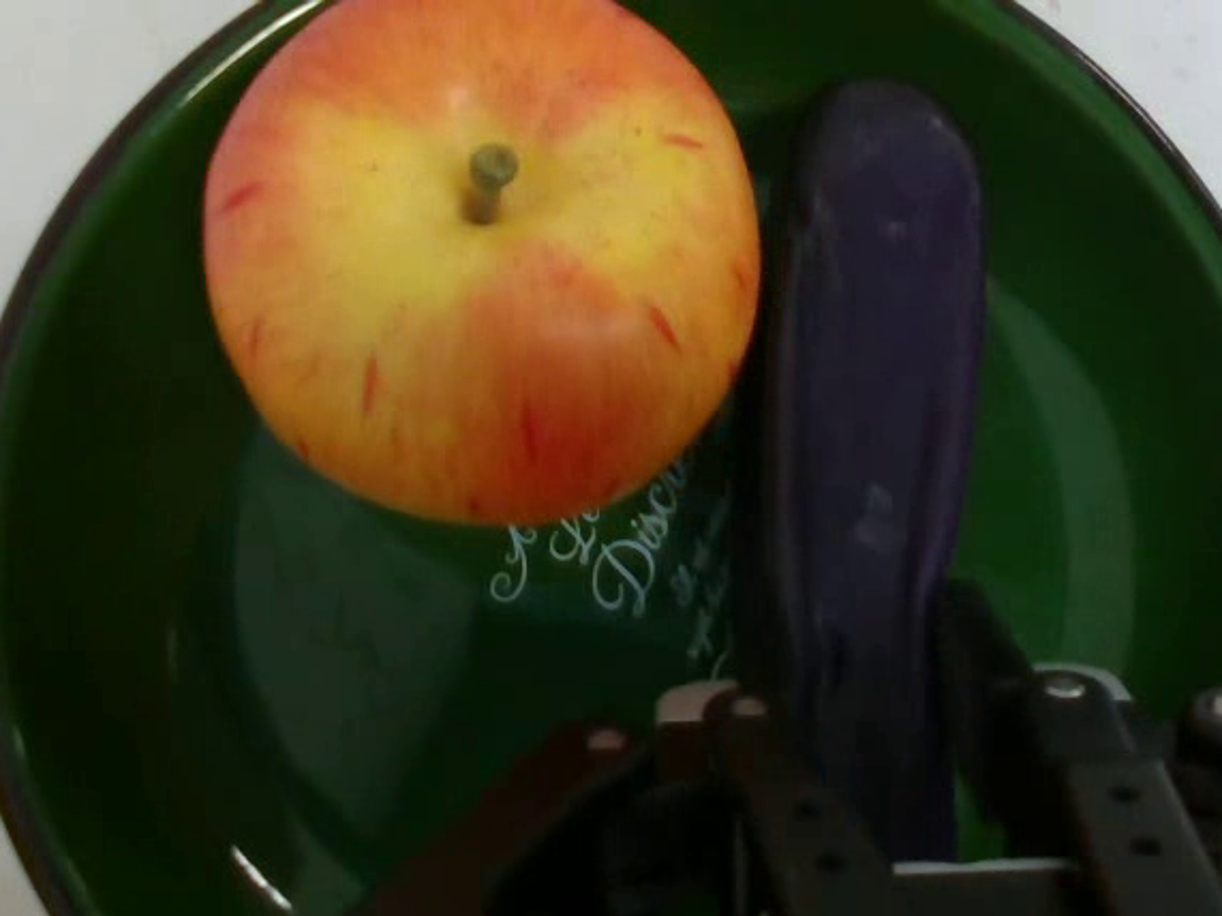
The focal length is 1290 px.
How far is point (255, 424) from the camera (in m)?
0.24
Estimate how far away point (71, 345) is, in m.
0.22
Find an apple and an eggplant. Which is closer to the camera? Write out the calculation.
Apple: pixel (480, 257), depth ≈ 17.0 cm
Eggplant: pixel (867, 386), depth ≈ 19.9 cm
Depths: 17.0 < 19.9
Closer: apple
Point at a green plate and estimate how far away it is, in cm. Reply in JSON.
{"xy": [1165, 536], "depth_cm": 23.5}
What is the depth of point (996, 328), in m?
0.25
